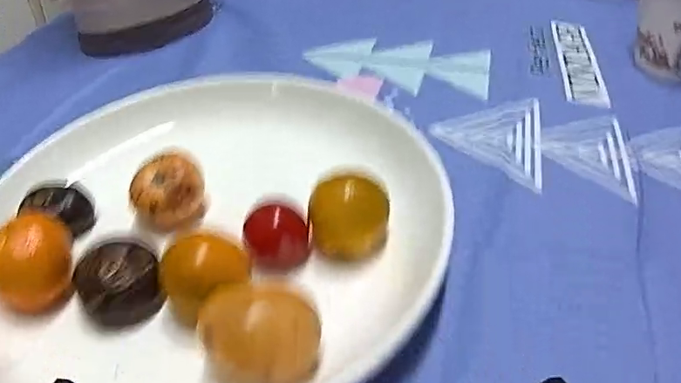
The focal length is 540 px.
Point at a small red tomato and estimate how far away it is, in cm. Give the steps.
Position in the image: (274, 230)
Endpoints: (243, 235), (309, 235)
Apparent span = 309 - 243 = 66 px
Physical span ≈ 2.9 cm
Depth = focal length · physical span / apparent span = 540 · 2.9 / 66 = 23.7 cm
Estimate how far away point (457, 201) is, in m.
0.284
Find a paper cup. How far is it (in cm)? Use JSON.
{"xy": [671, 5], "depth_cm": 33.3}
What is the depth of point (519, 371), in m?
0.202
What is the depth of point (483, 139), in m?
0.326
